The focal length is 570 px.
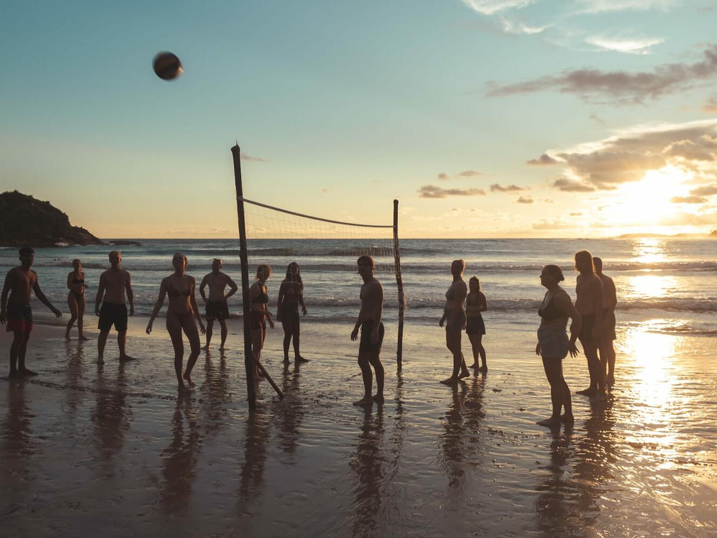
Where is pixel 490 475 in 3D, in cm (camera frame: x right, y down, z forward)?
(111, 174, 478)

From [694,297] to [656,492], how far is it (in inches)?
836

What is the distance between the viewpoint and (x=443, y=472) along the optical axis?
4.84m

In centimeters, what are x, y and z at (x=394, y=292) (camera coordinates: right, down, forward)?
(154, 102, 2432)

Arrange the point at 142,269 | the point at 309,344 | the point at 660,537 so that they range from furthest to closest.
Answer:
the point at 142,269
the point at 309,344
the point at 660,537

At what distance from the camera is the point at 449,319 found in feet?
28.1

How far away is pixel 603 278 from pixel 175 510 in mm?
6739

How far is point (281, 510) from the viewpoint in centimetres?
407

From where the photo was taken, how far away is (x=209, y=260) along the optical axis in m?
50.5

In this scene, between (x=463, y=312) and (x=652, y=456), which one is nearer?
(x=652, y=456)

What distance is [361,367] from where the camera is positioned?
7113 mm

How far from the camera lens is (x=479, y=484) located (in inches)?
181

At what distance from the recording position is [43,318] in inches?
657

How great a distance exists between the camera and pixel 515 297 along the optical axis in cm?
2312

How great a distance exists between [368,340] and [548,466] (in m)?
2.73

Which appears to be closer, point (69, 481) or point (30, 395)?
point (69, 481)

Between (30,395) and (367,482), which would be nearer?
(367,482)

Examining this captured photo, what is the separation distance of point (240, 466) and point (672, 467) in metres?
3.79

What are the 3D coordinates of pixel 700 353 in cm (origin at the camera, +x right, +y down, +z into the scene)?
(671, 167, 1118)

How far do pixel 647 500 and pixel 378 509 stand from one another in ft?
6.72

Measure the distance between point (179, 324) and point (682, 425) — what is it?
6.35 meters

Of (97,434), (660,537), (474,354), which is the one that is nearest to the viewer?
(660,537)

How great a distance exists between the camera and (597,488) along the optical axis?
4.52 m
